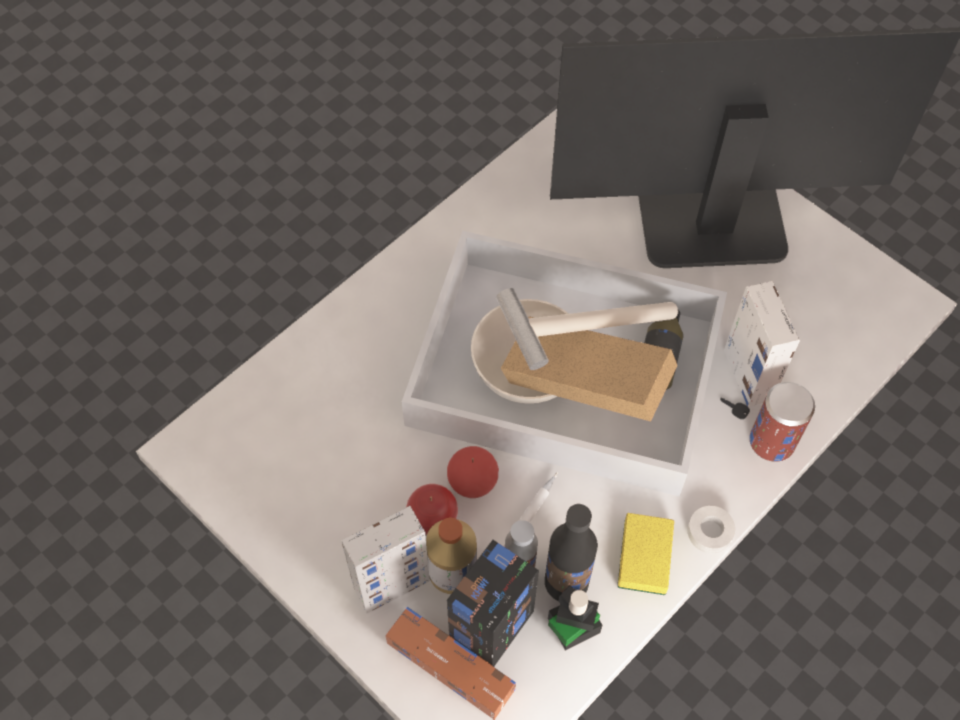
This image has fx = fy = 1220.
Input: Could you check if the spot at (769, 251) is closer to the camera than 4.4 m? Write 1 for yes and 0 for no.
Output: 1
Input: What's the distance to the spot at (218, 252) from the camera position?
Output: Approximately 2.96 m.
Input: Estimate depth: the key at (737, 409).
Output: Approximately 1.76 m.
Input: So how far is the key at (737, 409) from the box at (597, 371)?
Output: Approximately 0.25 m.
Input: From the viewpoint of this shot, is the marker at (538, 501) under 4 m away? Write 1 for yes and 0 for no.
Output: 1
